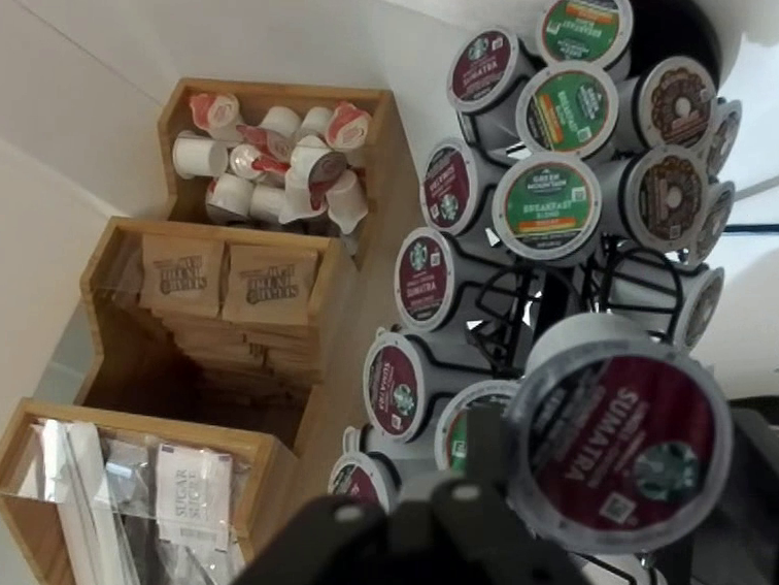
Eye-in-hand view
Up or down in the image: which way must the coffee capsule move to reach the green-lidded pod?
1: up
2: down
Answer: 1
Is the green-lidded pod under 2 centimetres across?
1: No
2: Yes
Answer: 1
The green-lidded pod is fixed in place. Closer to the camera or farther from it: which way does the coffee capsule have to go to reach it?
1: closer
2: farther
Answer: 2
